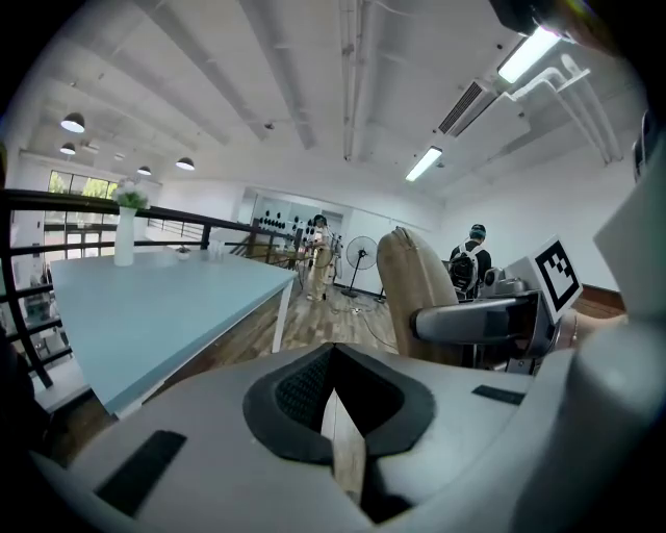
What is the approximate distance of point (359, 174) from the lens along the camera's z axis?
148.06 inches

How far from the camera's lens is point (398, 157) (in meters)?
3.062

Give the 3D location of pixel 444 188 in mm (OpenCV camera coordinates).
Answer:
(2934, -2000, 3408)

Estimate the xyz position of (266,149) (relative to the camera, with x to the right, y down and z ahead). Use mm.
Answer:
(-1935, -3325, 3727)

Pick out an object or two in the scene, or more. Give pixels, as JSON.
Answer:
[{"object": "vase", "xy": [125, 224]}]

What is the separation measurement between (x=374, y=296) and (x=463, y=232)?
2.608 metres

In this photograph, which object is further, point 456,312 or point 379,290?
point 379,290

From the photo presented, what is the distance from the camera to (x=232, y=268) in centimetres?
84.0

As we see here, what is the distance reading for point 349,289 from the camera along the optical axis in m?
3.947

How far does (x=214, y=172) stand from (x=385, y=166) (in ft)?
16.734

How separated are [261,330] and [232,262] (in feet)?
2.936

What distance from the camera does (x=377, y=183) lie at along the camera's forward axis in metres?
3.765

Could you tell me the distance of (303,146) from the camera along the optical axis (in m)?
3.559

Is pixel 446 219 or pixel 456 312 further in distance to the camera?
pixel 446 219

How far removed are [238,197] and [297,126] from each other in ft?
8.908

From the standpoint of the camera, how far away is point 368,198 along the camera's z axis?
3808 mm

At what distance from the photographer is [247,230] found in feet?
5.745

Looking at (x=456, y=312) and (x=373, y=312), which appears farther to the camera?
(x=373, y=312)
